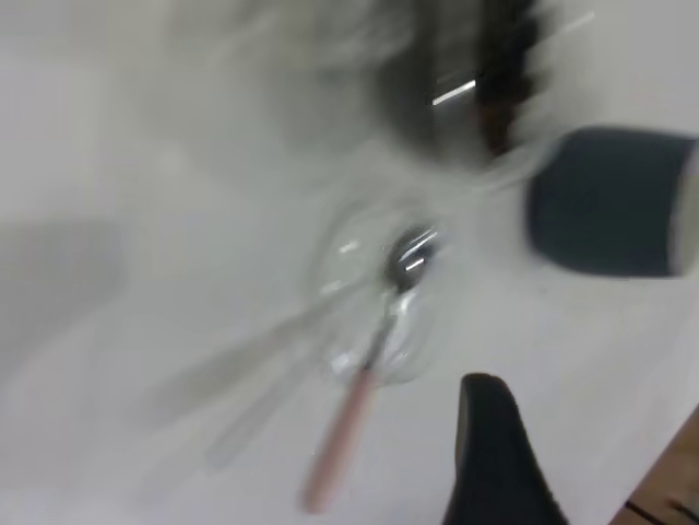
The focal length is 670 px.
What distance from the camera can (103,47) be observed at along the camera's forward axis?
0.195m

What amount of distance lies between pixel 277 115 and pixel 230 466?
137 millimetres

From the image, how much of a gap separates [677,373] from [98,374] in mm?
718

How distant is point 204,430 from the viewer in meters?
0.251

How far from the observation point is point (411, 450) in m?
0.360

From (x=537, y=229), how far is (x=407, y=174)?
4.83 inches

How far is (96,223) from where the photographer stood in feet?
0.670

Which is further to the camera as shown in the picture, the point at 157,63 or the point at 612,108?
the point at 612,108

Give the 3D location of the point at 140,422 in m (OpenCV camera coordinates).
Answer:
(-0.074, 0.052, 0.229)

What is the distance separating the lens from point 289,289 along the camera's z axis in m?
0.272

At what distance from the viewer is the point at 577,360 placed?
51.9 centimetres

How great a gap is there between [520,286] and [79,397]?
0.947 ft

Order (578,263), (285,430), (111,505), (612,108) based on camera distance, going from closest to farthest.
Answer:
(111,505) < (285,430) < (578,263) < (612,108)

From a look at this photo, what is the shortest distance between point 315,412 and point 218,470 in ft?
0.172

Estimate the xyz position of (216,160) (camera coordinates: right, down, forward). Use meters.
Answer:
(-0.049, -0.038, 0.233)

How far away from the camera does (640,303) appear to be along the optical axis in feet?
2.049

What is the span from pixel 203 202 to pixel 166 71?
0.147ft

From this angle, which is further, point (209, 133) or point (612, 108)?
point (612, 108)

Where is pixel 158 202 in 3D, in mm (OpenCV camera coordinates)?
(-65, -22, 219)

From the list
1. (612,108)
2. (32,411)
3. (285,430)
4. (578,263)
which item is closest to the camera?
(32,411)

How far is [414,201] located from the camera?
32.5 centimetres

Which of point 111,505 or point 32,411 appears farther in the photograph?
point 111,505

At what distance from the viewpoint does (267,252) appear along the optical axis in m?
0.259
